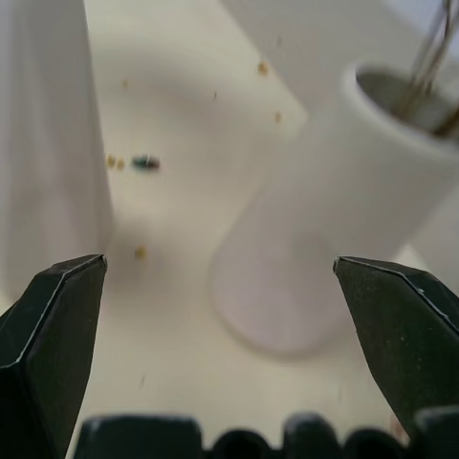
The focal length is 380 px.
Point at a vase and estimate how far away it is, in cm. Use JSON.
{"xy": [362, 177], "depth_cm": 15.1}
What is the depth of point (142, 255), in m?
0.246
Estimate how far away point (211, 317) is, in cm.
23.3
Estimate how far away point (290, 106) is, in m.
0.457
